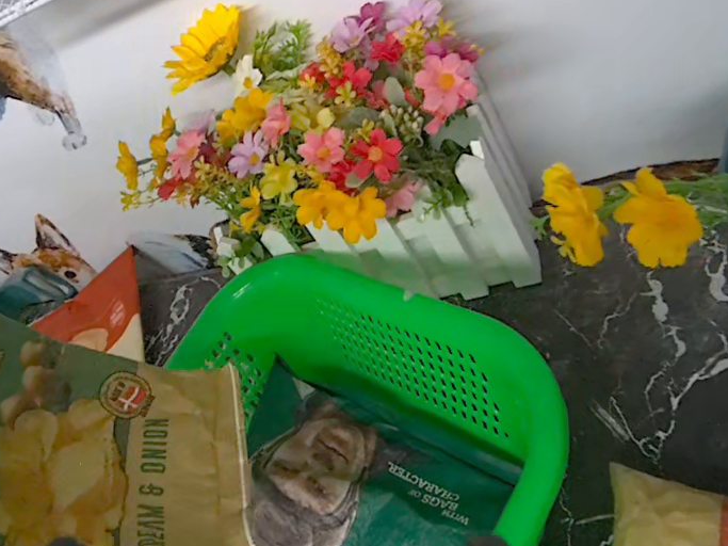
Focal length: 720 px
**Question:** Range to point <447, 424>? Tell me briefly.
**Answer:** Measured from the camera, point <447, 424> is 489 mm away.

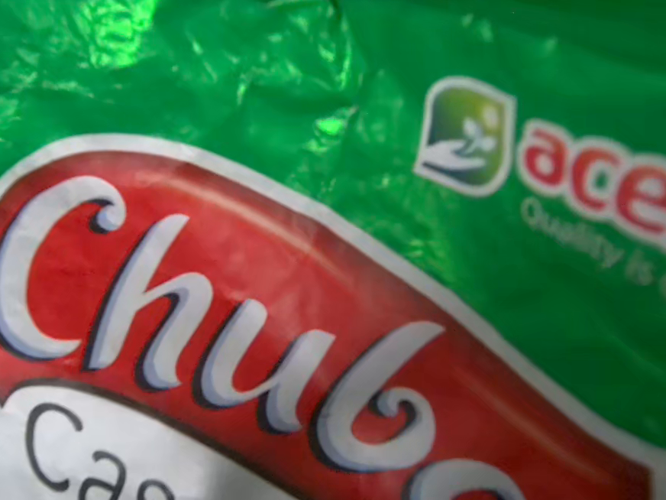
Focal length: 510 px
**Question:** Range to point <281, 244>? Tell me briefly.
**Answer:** Measured from the camera, point <281, 244> is 96 mm away.

